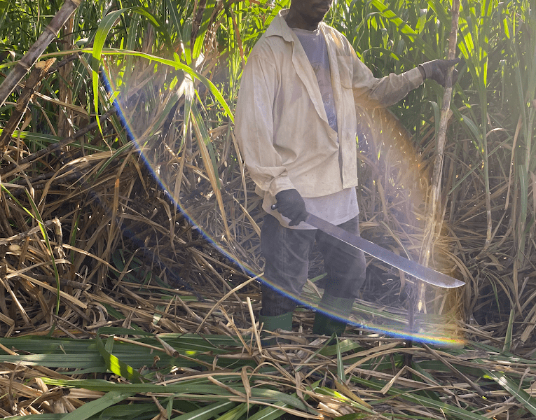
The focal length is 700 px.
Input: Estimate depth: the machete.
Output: Approx. 2.64 m
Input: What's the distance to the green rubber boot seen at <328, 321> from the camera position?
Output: Approx. 2.97 m
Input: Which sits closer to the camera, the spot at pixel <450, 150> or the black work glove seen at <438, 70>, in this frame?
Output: The black work glove seen at <438, 70>
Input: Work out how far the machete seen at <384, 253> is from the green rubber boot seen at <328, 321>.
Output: Approx. 0.49 m
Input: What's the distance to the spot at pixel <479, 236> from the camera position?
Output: Approx. 3.32 m
